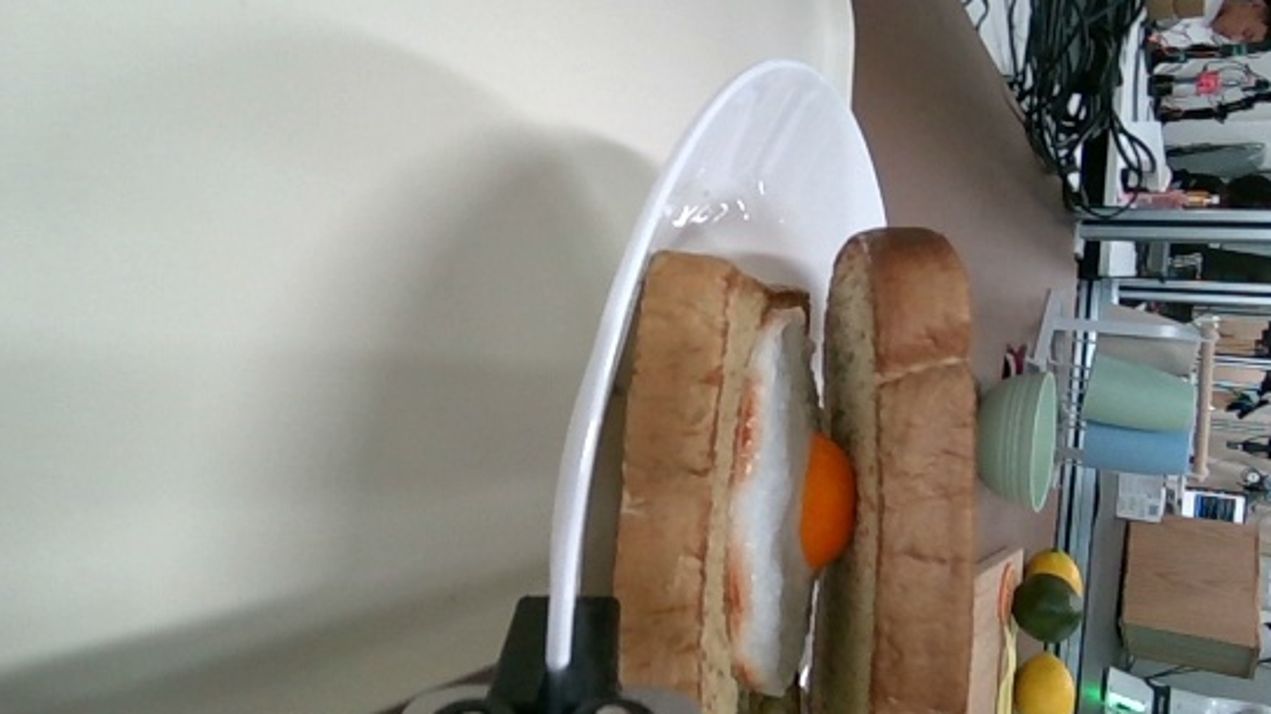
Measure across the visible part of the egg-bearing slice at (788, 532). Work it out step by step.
Actual size: about 7.3 cm
Opposite edges: (772, 694), (809, 340)
Apparent size = sqrt((809 - 772)^2 + (694 - 340)^2) = 356 px
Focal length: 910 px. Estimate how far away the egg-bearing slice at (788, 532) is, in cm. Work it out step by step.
Depth = focal length * actual size / apparent size = 910 * 7.3 / 356 = 18.7 cm
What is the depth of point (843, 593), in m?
0.180
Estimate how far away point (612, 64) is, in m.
0.284
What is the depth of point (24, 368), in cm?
14.7
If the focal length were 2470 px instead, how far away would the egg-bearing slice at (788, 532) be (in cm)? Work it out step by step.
Depth = focal length * actual size / apparent size = 2470 * 7.3 / 356 = 50.6 cm
